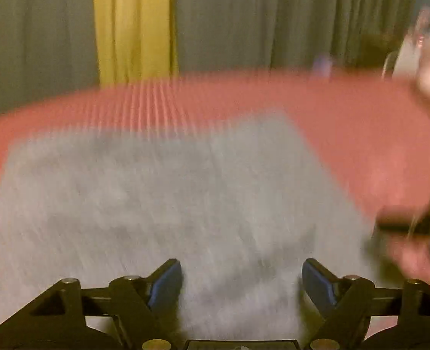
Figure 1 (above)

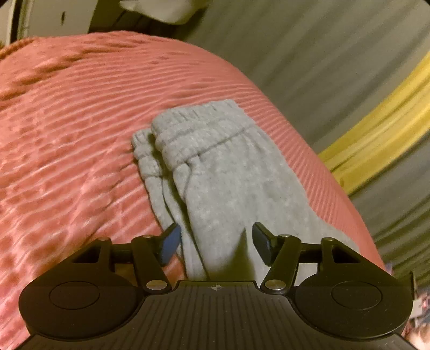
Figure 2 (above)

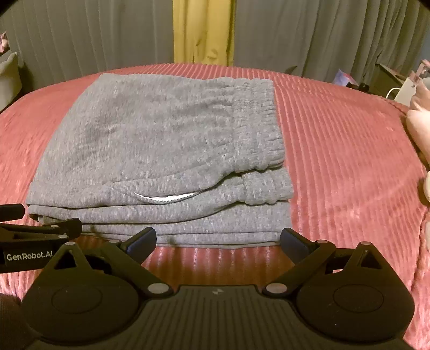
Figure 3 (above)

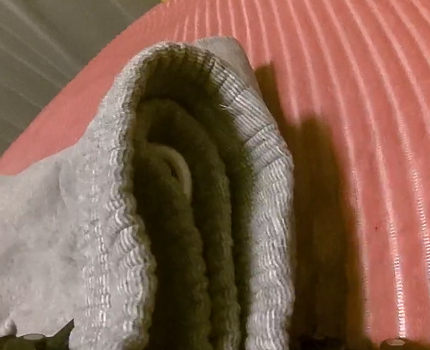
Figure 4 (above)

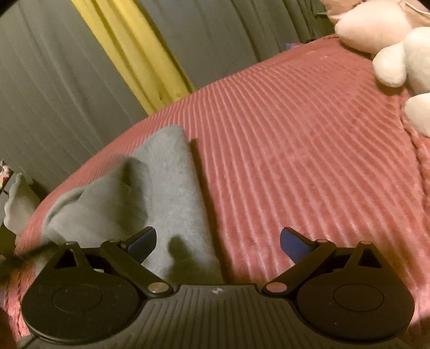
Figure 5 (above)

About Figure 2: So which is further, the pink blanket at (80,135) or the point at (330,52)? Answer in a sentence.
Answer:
I'd go with the point at (330,52).
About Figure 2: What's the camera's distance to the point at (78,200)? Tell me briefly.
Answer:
Somewhere near 118 mm.
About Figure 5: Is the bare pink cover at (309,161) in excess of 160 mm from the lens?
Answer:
Yep
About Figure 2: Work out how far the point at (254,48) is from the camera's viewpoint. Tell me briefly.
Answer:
Roughly 1102 mm.
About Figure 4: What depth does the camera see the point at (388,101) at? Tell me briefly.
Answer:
Somewhere near 153 mm.
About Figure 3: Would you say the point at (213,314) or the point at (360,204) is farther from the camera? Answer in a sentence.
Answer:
The point at (360,204) is farther.
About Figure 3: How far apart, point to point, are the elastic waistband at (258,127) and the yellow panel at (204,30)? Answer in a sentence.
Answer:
The distance is about 1079 mm.
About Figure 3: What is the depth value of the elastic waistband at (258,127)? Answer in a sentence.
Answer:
The elastic waistband at (258,127) sits about 195 mm away.
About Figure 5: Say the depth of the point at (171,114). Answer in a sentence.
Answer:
The depth is 498 mm.
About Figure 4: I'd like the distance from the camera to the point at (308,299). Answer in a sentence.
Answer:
The camera is 130 mm from the point at (308,299).
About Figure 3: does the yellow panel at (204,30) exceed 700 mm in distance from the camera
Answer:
Yep
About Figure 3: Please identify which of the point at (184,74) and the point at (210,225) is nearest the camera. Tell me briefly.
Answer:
The point at (210,225), by the look of it.
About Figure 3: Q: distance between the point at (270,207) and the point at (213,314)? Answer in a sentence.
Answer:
That's roughly 160 mm.
